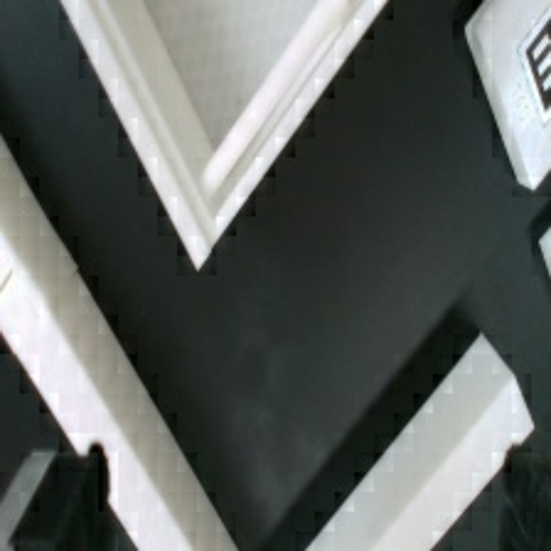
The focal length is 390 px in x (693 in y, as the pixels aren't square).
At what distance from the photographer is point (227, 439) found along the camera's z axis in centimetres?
21.6

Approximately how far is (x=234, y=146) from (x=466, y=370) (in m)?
0.143

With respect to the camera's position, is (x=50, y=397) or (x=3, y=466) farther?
(x=3, y=466)

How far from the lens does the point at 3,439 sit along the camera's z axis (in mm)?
211

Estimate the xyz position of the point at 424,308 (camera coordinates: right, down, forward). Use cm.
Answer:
(7.7, 1.1, 20.7)

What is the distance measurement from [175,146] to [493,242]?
0.163m

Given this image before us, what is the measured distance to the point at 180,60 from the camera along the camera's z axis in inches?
7.14

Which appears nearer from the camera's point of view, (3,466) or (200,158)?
(200,158)

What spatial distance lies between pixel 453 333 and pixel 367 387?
49 millimetres

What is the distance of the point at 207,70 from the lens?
0.183 meters

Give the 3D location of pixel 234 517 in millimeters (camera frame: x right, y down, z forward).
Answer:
(-26, 80, 224)

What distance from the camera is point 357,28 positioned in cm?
12.8

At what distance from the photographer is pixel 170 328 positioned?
0.204 metres

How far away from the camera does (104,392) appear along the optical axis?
7.20 inches

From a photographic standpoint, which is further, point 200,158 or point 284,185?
point 284,185

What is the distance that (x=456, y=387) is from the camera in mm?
205

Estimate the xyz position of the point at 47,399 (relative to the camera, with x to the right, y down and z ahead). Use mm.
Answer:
(-105, 33, 177)

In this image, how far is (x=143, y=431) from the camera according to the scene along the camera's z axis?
19.6 centimetres

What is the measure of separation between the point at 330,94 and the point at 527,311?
12.6cm

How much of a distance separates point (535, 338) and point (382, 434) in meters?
0.087

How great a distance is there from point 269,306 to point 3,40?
0.143m

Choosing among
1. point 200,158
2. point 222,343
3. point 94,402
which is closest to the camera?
point 200,158

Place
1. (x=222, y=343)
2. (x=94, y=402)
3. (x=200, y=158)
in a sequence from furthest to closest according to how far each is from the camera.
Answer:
(x=222, y=343) > (x=94, y=402) > (x=200, y=158)
